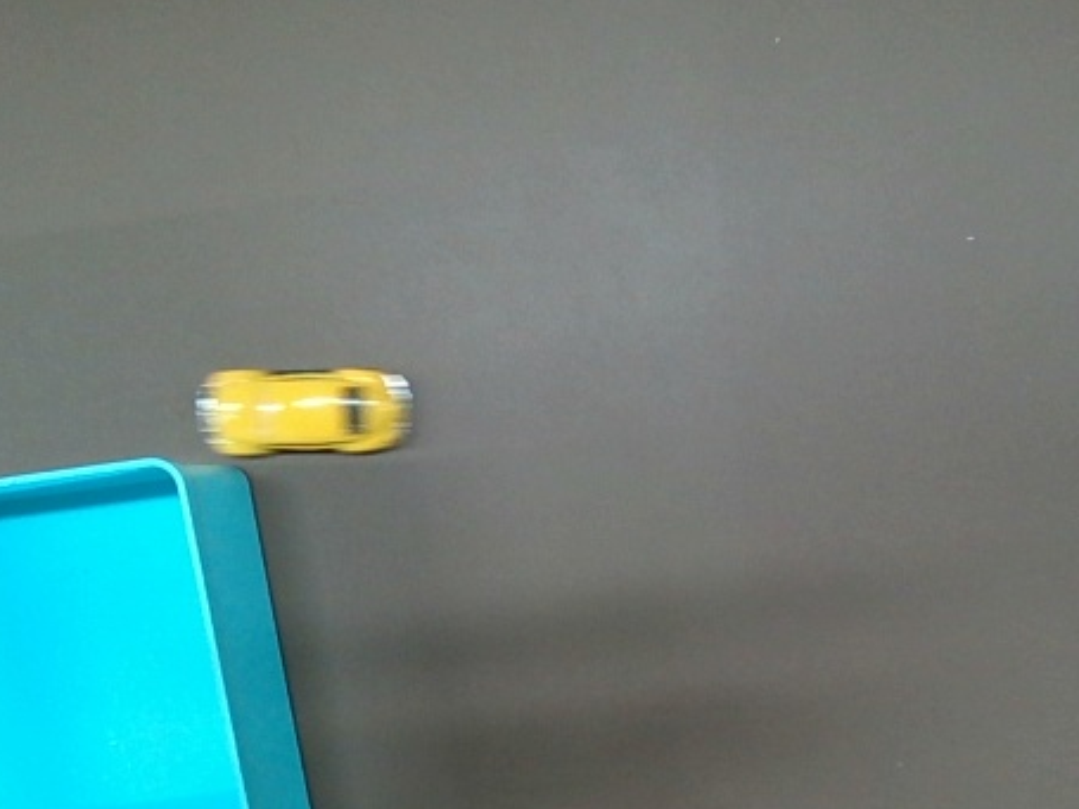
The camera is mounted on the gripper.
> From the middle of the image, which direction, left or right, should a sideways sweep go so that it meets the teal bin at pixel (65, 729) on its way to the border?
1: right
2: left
2: left
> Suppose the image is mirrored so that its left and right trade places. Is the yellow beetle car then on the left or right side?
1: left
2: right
2: right
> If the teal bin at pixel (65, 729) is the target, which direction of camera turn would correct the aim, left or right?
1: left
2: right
1: left
